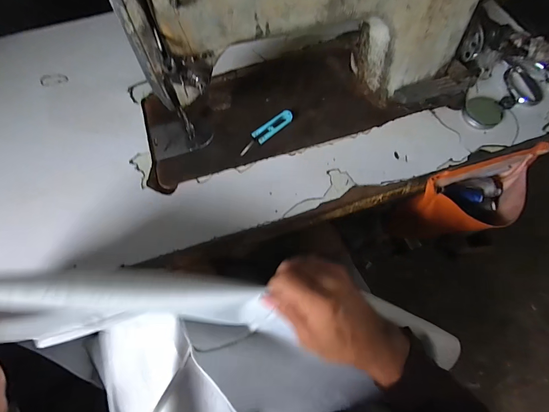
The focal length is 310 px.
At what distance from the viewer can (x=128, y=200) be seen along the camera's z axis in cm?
42.2

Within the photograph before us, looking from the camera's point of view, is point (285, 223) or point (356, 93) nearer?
point (285, 223)

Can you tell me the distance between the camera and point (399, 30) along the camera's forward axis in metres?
0.373

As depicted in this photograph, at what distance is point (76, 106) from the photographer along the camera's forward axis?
51.1cm

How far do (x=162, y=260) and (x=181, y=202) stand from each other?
8.1 centimetres

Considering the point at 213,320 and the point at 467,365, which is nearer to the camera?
the point at 213,320

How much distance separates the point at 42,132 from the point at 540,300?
1.416m

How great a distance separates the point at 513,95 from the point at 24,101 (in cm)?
80.6

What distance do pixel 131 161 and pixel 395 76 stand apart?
1.312 feet

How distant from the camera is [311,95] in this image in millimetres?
506

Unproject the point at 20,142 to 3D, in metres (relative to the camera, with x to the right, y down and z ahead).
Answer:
(-0.395, -0.098, 0.480)

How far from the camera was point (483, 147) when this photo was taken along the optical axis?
0.447m

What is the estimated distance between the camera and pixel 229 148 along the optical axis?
462 mm

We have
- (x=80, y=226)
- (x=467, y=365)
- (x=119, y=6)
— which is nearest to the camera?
(x=119, y=6)

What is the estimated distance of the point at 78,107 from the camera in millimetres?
508

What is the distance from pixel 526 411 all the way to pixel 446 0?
1230 millimetres

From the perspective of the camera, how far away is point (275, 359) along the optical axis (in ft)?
1.374

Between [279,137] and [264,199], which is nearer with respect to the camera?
[264,199]

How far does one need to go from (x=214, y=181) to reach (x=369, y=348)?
0.285 metres

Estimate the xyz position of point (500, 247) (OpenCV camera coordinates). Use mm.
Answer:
(818, 152, 1099)

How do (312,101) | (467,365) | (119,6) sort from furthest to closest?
(467,365)
(312,101)
(119,6)

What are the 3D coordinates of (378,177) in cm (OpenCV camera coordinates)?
(14.6, -4.0, 43.2)

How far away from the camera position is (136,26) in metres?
0.287
